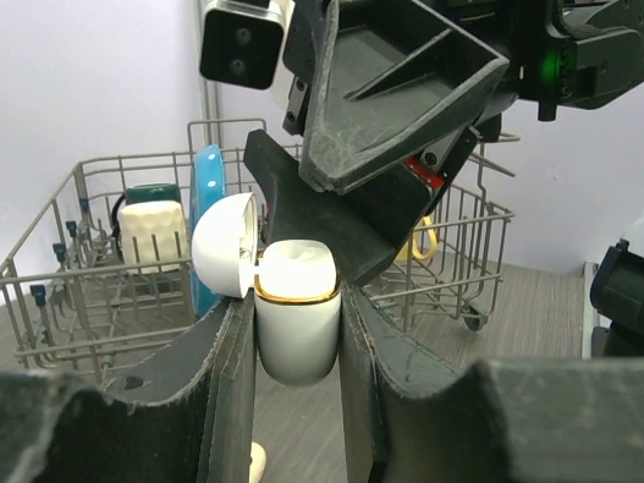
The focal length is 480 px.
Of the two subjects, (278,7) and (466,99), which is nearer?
(466,99)

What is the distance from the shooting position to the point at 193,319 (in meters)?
0.594

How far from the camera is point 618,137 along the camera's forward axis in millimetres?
674

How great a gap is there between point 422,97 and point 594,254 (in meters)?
0.706

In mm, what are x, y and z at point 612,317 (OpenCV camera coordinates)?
(272, 71, 454)

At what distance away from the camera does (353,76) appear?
0.510ft

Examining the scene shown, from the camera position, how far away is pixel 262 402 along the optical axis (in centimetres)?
47.6

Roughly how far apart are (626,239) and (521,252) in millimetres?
350

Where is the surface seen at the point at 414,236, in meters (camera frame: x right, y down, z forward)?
(0.127, -0.007, 0.661)

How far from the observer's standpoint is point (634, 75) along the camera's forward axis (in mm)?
265

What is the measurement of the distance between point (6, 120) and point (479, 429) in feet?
2.542

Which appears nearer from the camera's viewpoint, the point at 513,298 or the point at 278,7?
the point at 278,7

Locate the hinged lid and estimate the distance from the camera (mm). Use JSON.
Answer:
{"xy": [223, 247], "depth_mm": 119}

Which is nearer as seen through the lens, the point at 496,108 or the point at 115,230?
the point at 496,108

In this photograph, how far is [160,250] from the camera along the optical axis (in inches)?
24.35

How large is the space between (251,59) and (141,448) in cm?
23.7

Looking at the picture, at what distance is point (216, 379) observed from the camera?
0.078m

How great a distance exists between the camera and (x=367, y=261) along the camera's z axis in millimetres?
208

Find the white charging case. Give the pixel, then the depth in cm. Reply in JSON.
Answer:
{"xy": [298, 328], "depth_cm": 11.8}
